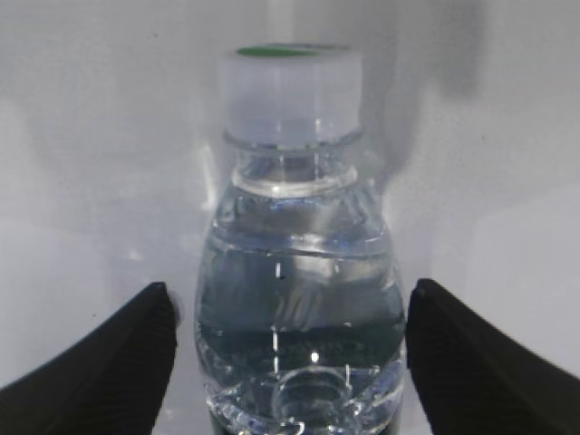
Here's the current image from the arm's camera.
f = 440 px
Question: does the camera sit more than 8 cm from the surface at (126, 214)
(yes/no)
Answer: Yes

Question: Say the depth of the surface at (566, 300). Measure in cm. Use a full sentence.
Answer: The estimated depth of the surface at (566, 300) from the camera is 16.6 cm.

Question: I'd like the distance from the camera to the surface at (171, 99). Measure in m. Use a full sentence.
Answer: Along the camera's viewing axis, the surface at (171, 99) is 0.131 m out.

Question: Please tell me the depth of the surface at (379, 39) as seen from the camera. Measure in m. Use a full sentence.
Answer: From the viewpoint of this photo, the surface at (379, 39) is 0.124 m away.

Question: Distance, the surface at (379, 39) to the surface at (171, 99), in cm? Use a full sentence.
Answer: The actual distance between the surface at (379, 39) and the surface at (171, 99) is close to 6.2 cm.

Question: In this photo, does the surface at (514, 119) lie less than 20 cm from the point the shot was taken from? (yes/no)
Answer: Yes

